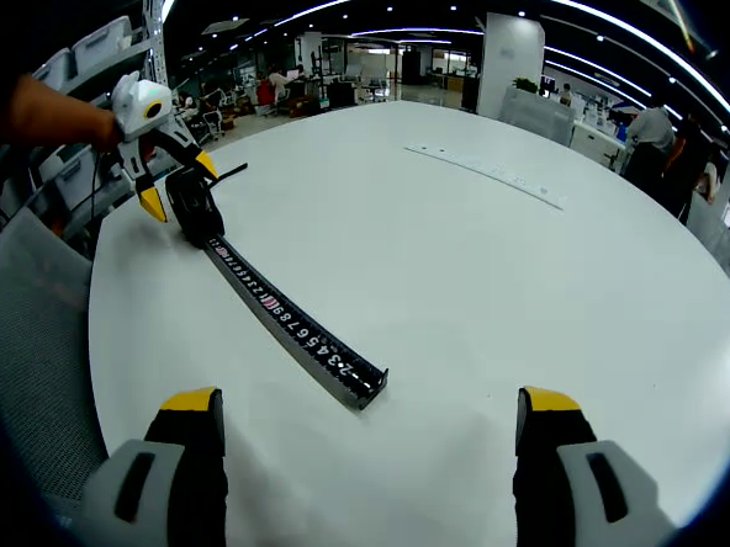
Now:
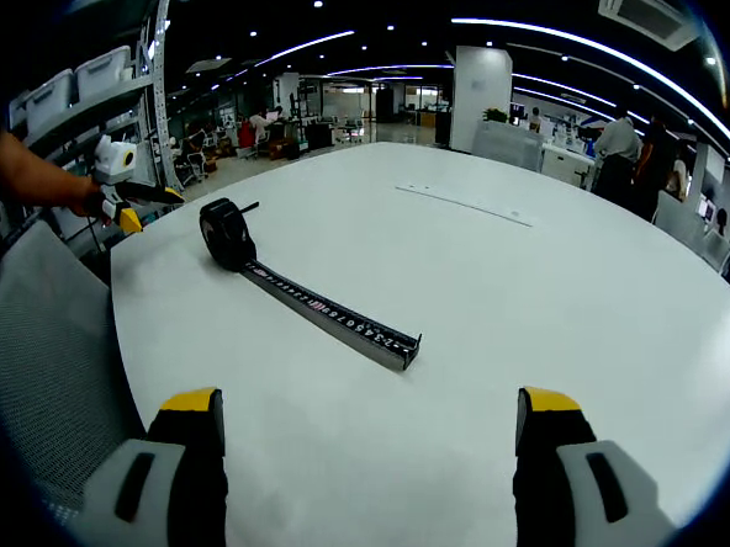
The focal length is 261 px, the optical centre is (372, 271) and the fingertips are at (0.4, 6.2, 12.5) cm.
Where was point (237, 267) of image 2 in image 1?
[201, 244]
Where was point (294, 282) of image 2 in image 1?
[252, 267]
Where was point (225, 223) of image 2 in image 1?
[184, 194]
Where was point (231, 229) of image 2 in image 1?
[194, 200]
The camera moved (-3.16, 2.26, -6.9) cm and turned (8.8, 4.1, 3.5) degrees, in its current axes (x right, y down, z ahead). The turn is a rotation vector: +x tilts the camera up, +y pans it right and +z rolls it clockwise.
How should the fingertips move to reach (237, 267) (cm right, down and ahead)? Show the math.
Match in image 1: (201, 244)
Lens distortion: too large to triangulate
Estimated depth ≈ 29.9 cm
Right of the camera ≈ -17.0 cm
Down from the camera ≈ -0.4 cm
From the fingertips = (right, down, depth) − fingertips = (-17.0, -0.4, 29.9) − (0.4, 6.2, 12.5) = (-17.4, -6.6, 17.4) cm
Would the fingertips close on that exact spot? no
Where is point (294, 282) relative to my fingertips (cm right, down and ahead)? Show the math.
Match in image 1: (252, 267)
Lens distortion: small
With the camera's turn undone = (252, 267) rotated by (-8.8, -4.1, -3.5) degrees = (228, 316)
Shift in x = 228 − 294 = -66 px
Pixels from centre = 228 − 372 = -144 px
Depth = (focal length × move right − pixels from centre × move ahead) / shift = (261 × (-3.16) − (-144) × (-6.9)) / (-66) = (-824.76 − 993.6) / (-66) = -1818.36 / (-66) = 27.6 cm
Right of the camera ≈ -8.5 cm
Down from the camera ≈ 1.3 cm
From the fingertips = (right, down, depth) − fingertips = (-8.5, 1.3, 27.6) − (0.4, 6.2, 12.5) = (-8.9, -4.9, 15.1) cm
Would the fingertips close on that exact spot? no
